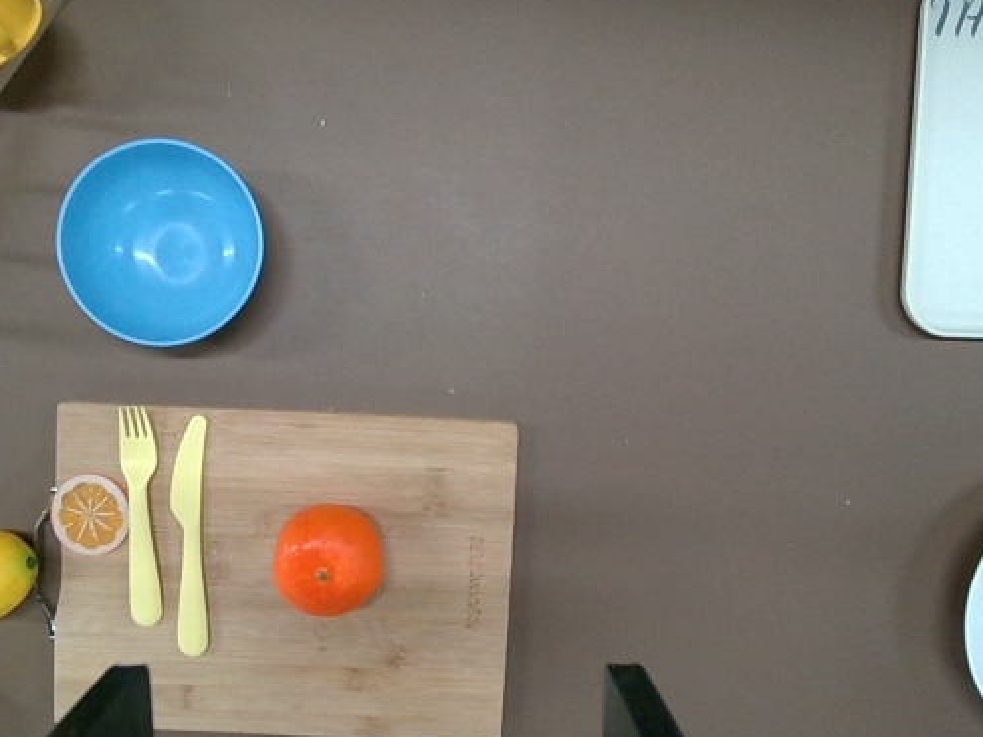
If the photo were rotated 180 degrees, which side would the orange at x=327, y=561 end up on, right or left?
Answer:
Right.
Is the orange at x=327, y=561 less or more of a hazard to an arm working on the right side of the view than to one on the left?
Answer:
Less.
